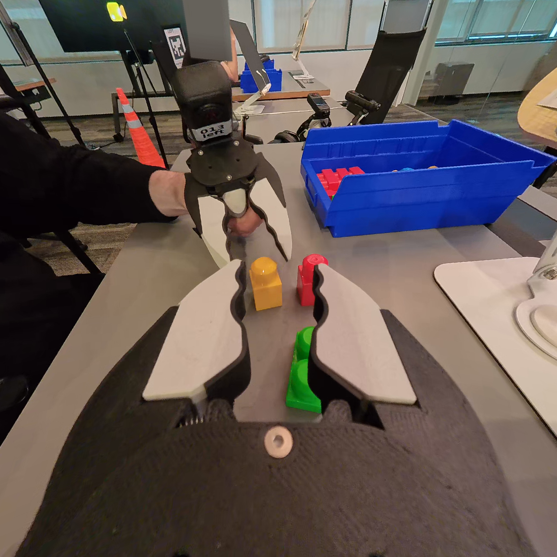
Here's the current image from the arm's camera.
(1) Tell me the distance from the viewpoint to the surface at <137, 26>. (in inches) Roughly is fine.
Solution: approx. 105 in
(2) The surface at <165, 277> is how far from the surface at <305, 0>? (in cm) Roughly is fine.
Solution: approx. 539 cm
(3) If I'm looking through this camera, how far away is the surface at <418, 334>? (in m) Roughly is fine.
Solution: approx. 0.24 m
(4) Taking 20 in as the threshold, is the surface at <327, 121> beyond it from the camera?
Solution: yes
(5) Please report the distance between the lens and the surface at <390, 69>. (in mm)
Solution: approx. 1043 mm
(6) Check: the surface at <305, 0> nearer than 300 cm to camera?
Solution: no
